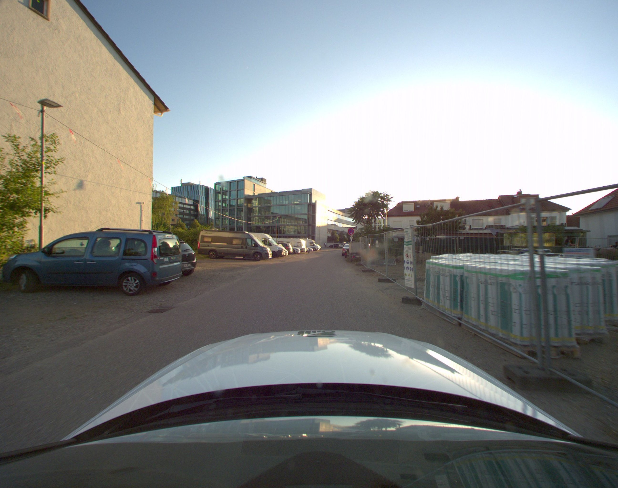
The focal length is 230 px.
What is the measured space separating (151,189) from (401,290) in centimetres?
1497

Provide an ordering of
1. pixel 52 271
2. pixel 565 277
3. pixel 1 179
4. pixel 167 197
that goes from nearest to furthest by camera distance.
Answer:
pixel 565 277 → pixel 52 271 → pixel 1 179 → pixel 167 197

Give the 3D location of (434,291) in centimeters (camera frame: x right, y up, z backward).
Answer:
(262, -104, -499)

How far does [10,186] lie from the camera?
7.51 m

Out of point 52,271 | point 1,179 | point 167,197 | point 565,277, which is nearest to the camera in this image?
point 565,277

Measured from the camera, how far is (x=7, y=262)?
7620mm

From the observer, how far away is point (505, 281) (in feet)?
10.8

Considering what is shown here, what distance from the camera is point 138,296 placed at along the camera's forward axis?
21.2ft

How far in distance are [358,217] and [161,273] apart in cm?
1631

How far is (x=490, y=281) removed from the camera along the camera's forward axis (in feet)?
11.6

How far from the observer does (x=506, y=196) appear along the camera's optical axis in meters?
34.7

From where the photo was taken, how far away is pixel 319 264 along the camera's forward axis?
668 inches

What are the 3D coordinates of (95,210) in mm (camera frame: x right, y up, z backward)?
(-10643, 1554, -11305)

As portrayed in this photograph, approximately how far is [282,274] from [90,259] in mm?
6878

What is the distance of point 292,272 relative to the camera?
12283 millimetres

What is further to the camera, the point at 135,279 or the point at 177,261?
the point at 177,261

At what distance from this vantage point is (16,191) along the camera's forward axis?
328 inches

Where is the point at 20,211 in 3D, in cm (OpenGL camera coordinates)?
(-944, 99, -746)

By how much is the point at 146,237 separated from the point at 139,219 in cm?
855

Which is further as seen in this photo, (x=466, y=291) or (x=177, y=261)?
(x=177, y=261)

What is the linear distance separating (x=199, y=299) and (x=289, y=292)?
2552mm

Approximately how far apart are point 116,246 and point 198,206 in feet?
39.1

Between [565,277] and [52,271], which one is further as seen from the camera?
[52,271]
